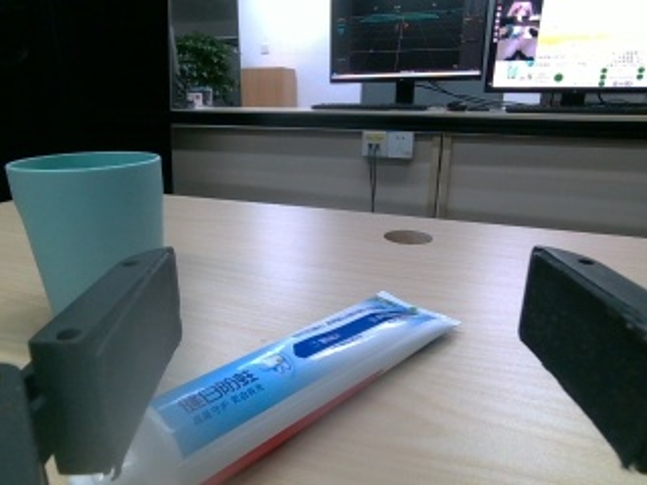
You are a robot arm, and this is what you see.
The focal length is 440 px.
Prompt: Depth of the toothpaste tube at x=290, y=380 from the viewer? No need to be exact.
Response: 0.18 m

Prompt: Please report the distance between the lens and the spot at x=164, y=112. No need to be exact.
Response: 1.60 m

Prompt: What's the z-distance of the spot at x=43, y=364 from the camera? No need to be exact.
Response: 0.06 m

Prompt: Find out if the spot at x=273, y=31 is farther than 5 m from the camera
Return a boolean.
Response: false

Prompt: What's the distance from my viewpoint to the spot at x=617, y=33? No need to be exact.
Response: 1.41 m

